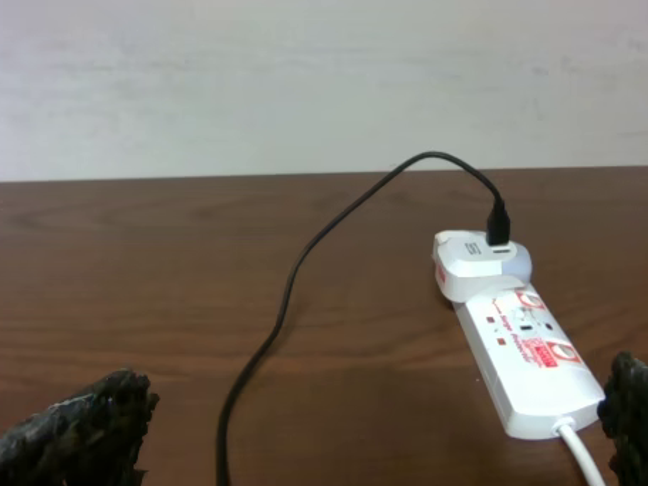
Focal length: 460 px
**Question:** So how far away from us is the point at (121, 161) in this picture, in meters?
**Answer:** About 0.613 meters.

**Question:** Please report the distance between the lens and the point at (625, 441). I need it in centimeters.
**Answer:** Close to 7.6 centimeters.

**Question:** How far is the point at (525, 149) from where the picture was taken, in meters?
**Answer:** Around 0.617 meters.

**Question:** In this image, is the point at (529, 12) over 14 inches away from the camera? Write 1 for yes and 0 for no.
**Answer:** 1

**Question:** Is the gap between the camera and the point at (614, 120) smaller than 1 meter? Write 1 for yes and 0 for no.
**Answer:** 1

